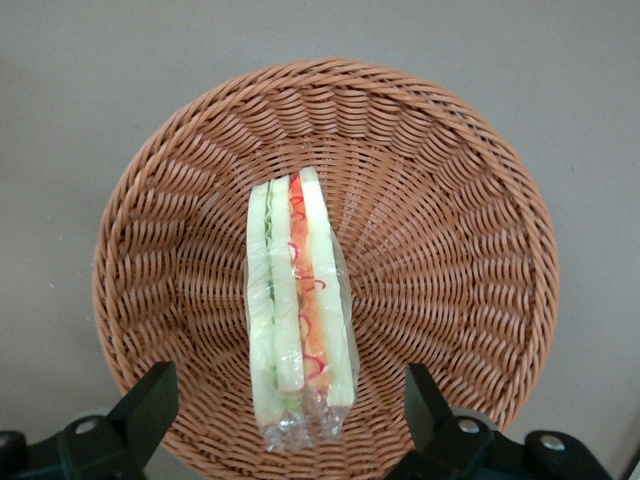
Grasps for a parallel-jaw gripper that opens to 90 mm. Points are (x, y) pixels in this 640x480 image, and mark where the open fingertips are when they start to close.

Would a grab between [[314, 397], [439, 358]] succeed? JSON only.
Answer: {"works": false, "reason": "finger_hits_object"}

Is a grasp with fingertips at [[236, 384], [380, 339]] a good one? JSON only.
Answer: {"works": true}

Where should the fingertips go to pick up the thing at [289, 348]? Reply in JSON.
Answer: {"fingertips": [[234, 361], [368, 310]]}

